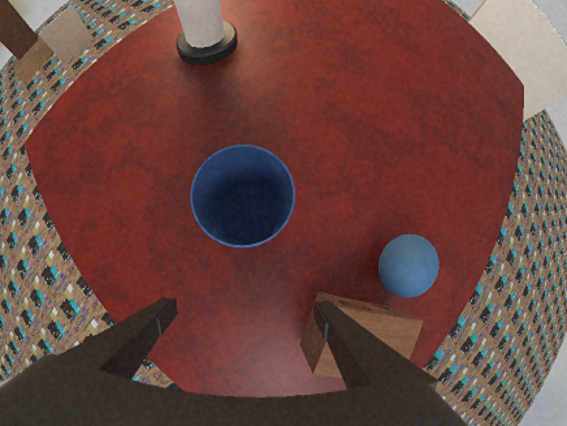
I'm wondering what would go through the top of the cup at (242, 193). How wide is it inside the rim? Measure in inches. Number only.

2.6

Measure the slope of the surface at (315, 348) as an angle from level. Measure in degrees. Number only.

89

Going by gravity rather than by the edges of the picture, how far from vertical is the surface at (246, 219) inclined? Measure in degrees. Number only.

90

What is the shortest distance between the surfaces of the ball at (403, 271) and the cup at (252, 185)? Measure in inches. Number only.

4.3

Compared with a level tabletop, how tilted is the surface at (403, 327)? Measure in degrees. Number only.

0

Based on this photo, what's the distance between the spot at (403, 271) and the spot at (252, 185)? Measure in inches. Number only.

6.8

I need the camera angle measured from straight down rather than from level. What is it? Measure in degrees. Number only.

10

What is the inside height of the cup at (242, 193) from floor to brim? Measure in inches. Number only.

3.6

